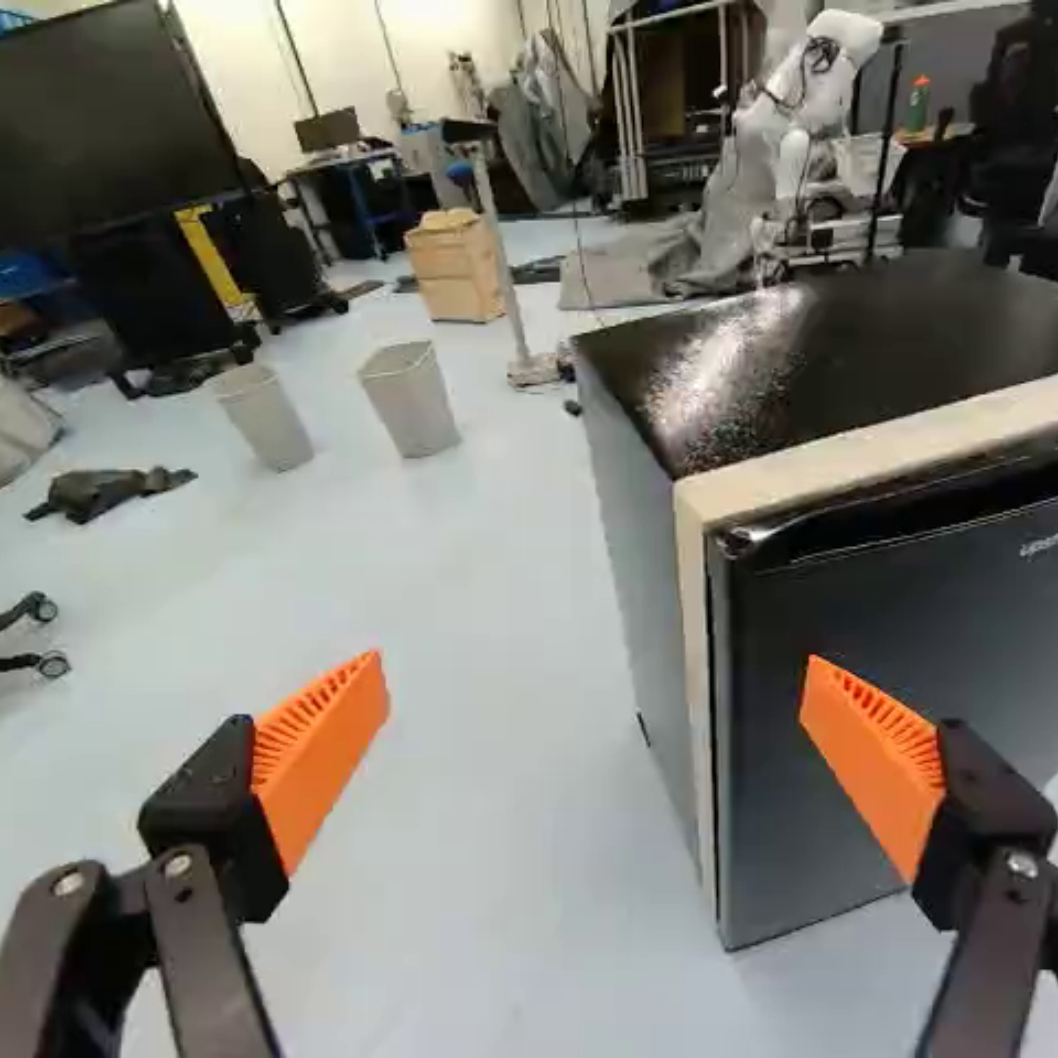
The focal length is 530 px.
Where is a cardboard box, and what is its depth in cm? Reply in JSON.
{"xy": [450, 247], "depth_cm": 314.6}
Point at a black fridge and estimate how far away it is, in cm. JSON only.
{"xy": [1023, 474], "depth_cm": 32.0}
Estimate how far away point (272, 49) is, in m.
4.621
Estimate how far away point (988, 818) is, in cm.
10.6
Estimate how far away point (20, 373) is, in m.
3.894
